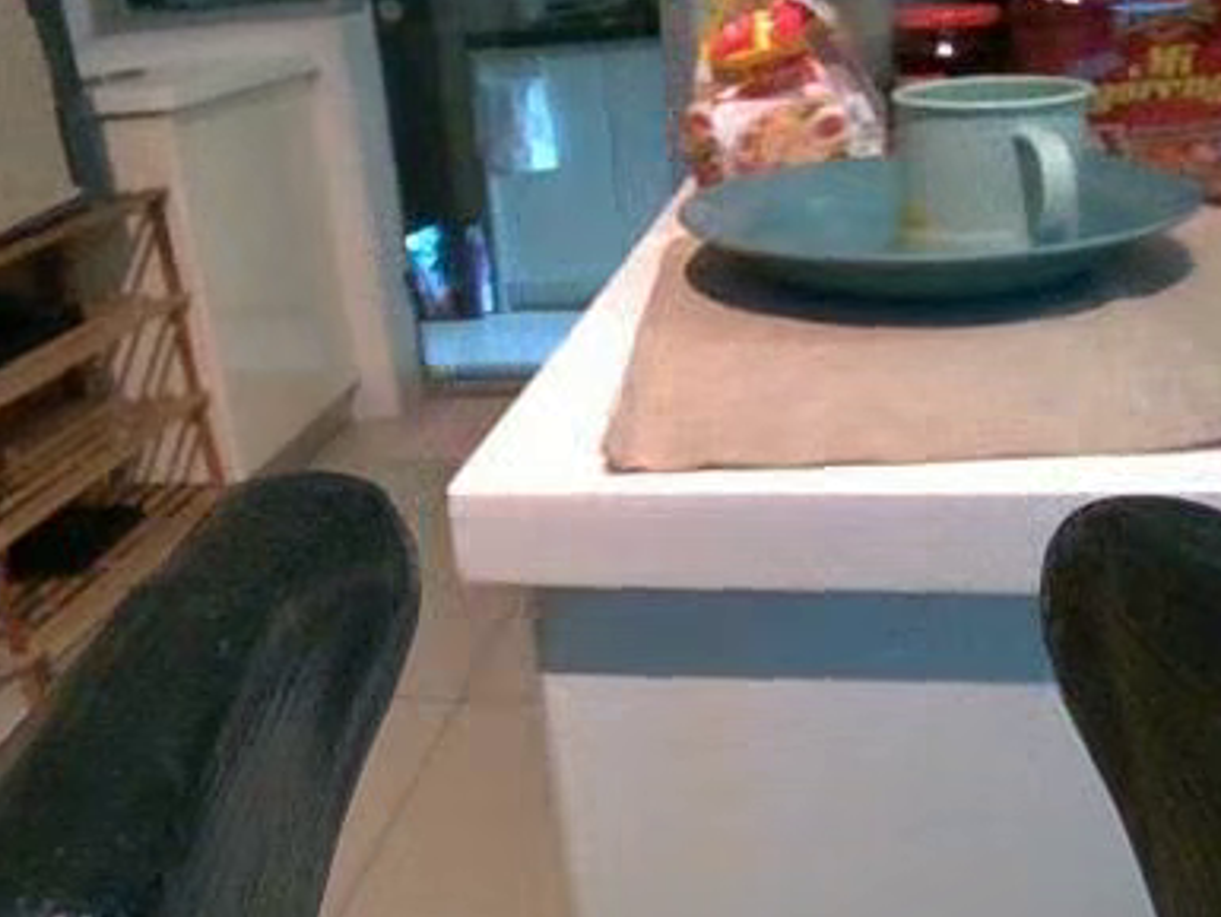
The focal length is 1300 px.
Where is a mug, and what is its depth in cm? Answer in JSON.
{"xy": [972, 131], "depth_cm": 50.6}
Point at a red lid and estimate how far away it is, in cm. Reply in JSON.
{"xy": [927, 17], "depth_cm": 72.0}
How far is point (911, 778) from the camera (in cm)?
42.0
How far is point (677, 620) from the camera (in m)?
0.409
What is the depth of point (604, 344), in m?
0.532
